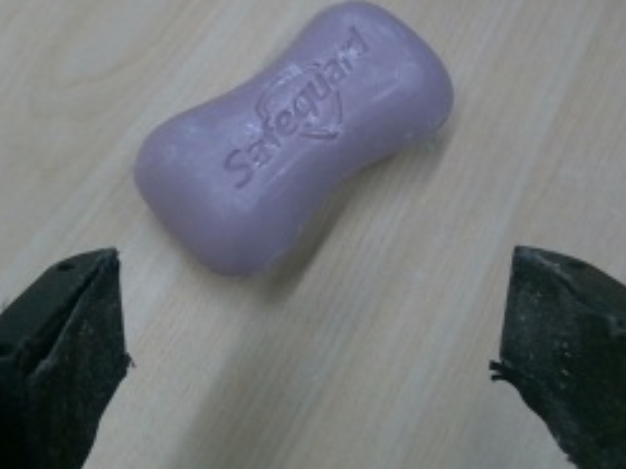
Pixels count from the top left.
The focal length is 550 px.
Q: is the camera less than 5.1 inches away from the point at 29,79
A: No.
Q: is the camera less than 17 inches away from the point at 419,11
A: Yes.
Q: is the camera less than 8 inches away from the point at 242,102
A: Yes.
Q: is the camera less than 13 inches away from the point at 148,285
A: Yes.
